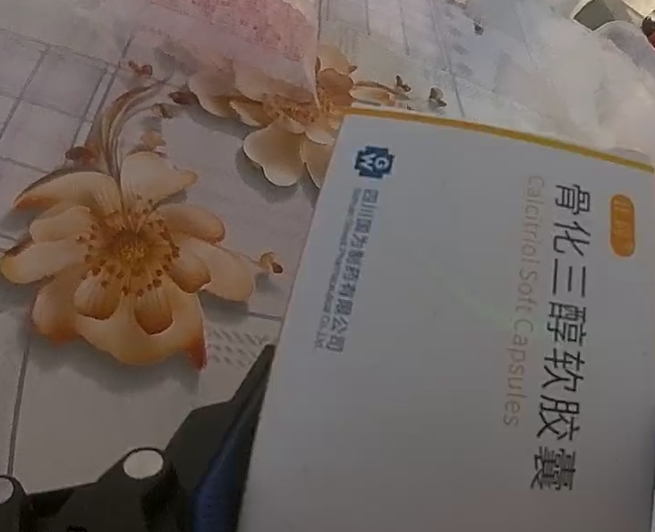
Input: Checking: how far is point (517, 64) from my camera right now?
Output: ~40.4 cm.
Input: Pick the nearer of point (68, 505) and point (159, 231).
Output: Point (68, 505).
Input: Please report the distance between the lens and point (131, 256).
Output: ~18.4 cm.
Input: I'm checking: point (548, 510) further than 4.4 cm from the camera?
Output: Yes.
